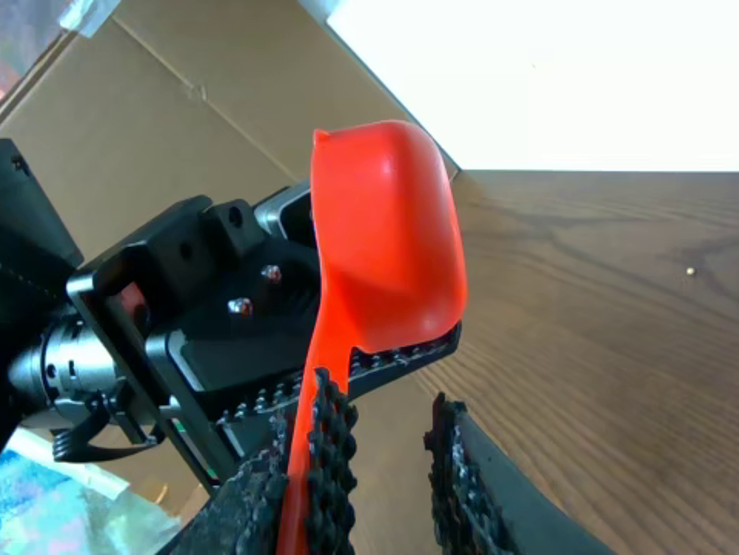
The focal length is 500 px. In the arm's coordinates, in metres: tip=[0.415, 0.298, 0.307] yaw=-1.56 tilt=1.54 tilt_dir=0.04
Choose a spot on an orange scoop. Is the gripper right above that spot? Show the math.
Orange scoop: at (388, 236)
Going straight down, the gripper lands at: (349, 458)
Offset right in the image ~ 0.025 m
Offset up in the image ~ 0.042 m
Image right, in the arm's axes = (cos(yaw), sin(yaw)) = (cos(-1.56), sin(-1.56)) = (0.011, -1.000)
Image up, in the arm's axes = (-sin(yaw), cos(yaw)) = (1.000, 0.011)
Move = offset right * image right + offset up * image up = 0.025 * (0.011, -1.000) + 0.042 * (1.000, 0.011) = (0.042, -0.025) m
Goal = tip + move = (0.415, 0.298) + (0.042, -0.025) = (0.457, 0.273) m
Distance to move = sqrt(0.042**2 + (-0.025)**2) = 0.049 m
Lined up (within 0.02 m)? 0.049 >= 0.02, so no
